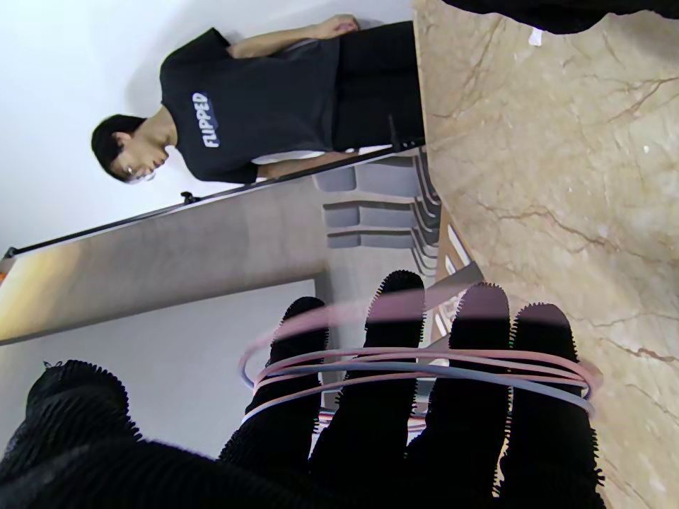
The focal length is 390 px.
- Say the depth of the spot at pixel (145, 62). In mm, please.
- The camera is 1383 millimetres from the spot at pixel (145, 62).
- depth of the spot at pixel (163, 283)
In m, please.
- Estimated at 0.880 metres.
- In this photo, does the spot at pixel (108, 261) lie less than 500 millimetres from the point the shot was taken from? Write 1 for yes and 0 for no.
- 0
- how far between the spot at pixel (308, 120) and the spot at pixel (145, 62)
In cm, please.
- 76.6 centimetres
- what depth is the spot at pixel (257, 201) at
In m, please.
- Roughly 0.989 metres from the viewpoint.
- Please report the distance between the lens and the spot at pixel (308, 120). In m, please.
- Its depth is about 1.025 metres.
